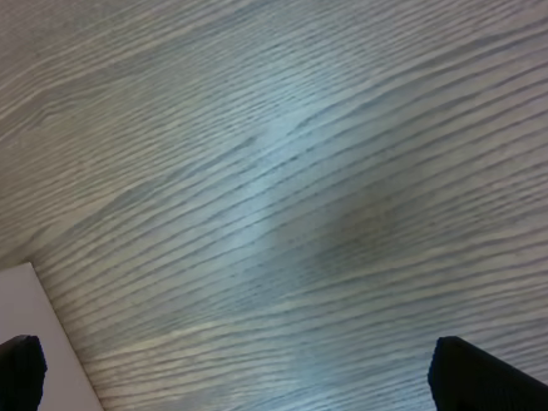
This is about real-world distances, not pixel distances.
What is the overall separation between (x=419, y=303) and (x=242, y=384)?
148 mm

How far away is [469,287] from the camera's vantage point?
0.295m

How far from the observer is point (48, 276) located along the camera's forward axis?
329 millimetres

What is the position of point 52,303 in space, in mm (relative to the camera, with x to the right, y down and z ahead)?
(-192, 85, 331)

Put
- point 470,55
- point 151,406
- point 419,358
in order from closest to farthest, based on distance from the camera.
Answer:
point 470,55
point 419,358
point 151,406

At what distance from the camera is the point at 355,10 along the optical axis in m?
0.284

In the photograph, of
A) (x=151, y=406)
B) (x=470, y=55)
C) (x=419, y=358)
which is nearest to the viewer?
(x=470, y=55)

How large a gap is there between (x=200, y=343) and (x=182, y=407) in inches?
2.34

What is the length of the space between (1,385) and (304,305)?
0.249 m

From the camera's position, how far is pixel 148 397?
1.083 ft

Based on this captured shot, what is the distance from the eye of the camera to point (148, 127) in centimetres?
30.7

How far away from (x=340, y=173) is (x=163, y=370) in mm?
213

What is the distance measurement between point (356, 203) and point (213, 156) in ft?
0.360

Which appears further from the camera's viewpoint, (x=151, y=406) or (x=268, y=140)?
(x=151, y=406)

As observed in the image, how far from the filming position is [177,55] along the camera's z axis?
29.9cm

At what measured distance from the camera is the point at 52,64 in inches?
12.21

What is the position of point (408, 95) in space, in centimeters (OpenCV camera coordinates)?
(9.0, -7.4, 28.6)

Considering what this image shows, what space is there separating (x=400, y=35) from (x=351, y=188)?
107 mm

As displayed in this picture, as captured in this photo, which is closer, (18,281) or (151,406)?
(18,281)

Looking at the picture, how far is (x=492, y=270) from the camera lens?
0.292 meters

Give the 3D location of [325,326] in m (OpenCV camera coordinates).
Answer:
(0.038, 0.090, 0.308)

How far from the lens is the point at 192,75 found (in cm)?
30.0
